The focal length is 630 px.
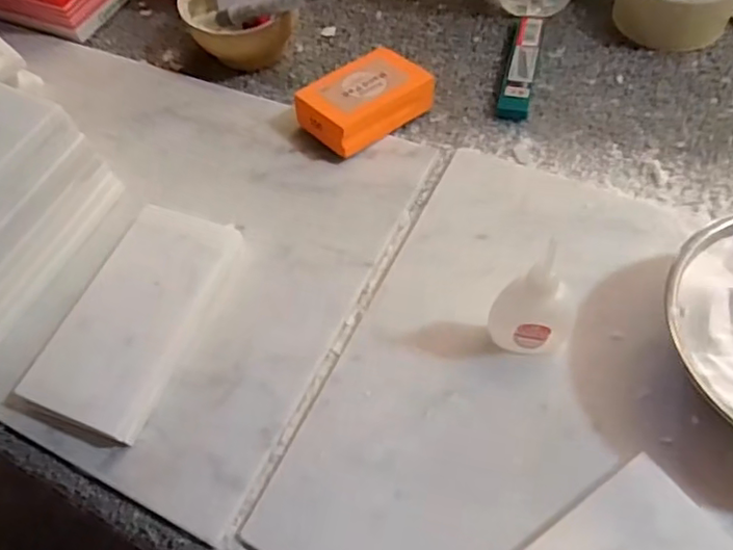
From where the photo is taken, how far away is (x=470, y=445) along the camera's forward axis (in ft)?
1.144

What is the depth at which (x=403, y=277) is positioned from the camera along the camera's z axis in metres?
0.411

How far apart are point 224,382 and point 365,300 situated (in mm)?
102

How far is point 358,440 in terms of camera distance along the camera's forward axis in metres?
0.358

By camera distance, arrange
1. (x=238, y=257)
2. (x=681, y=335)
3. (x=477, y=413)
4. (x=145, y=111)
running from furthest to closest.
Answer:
(x=145, y=111) > (x=238, y=257) > (x=477, y=413) > (x=681, y=335)

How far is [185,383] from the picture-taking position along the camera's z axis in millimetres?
376

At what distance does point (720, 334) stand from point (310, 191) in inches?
10.76

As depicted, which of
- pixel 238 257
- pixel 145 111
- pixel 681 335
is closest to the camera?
pixel 681 335

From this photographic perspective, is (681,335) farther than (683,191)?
No

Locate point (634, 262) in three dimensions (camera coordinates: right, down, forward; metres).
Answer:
(0.170, -0.008, 0.407)

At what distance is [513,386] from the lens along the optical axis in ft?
1.199

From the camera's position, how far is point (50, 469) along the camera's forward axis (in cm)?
36.6

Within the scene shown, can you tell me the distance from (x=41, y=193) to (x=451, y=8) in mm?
387

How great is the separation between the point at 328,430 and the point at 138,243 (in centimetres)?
17.8

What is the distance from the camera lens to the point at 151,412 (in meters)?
0.370

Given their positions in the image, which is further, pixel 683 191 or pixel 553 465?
pixel 683 191

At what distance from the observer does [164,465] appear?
0.355m

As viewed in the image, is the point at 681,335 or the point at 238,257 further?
the point at 238,257

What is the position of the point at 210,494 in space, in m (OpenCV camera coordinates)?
(-0.086, 0.121, 0.345)

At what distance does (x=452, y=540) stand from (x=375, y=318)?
0.136 metres

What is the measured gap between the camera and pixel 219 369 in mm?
382

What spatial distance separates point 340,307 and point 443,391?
0.086 meters

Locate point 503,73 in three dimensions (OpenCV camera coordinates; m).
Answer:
(0.111, -0.164, 0.515)
